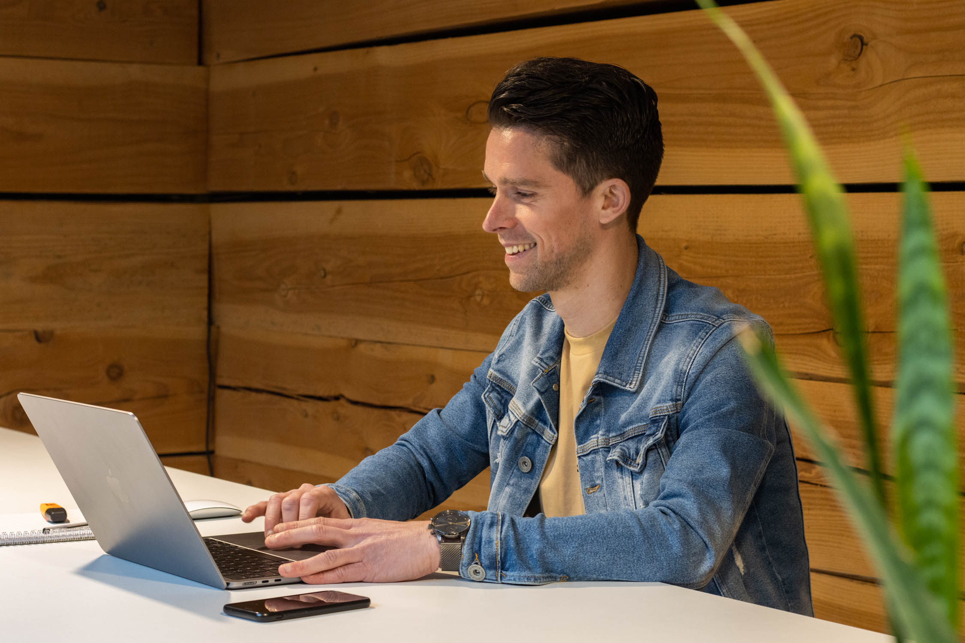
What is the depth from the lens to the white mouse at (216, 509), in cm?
241.7
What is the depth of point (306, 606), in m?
2.003
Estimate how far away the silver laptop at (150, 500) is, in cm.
209.6
